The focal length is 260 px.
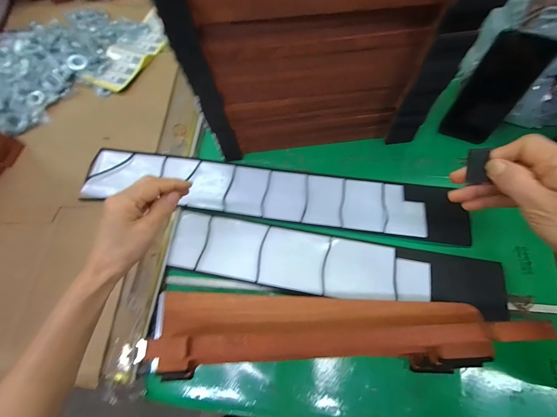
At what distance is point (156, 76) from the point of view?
57.3cm

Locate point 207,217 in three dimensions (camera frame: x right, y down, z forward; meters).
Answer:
(-0.119, 0.015, 0.431)

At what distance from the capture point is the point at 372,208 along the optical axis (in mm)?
424

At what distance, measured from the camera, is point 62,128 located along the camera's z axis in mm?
536

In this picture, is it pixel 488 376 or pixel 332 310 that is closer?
pixel 332 310

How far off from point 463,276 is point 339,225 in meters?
0.186

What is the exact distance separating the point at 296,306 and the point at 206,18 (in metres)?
0.315

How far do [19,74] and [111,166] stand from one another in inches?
12.17

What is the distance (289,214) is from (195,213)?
0.519 ft

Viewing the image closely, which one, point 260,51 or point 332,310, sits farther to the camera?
point 260,51

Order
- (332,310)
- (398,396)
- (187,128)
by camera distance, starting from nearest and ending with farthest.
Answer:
(332,310)
(398,396)
(187,128)

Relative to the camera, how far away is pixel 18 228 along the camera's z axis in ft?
1.665

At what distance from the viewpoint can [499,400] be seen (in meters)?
0.322

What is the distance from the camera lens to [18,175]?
0.501 meters

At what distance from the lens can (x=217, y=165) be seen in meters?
0.470

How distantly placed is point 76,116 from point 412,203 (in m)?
0.676

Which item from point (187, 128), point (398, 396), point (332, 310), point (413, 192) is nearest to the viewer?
point (332, 310)

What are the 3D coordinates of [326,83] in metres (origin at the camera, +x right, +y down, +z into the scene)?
(0.070, -0.180, 0.372)

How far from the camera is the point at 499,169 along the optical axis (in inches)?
8.30

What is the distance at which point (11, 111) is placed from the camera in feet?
1.737

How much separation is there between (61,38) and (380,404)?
911 millimetres

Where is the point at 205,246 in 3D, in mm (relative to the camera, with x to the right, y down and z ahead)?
(-117, 60, 413)

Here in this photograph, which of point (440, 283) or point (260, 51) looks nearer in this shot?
point (260, 51)
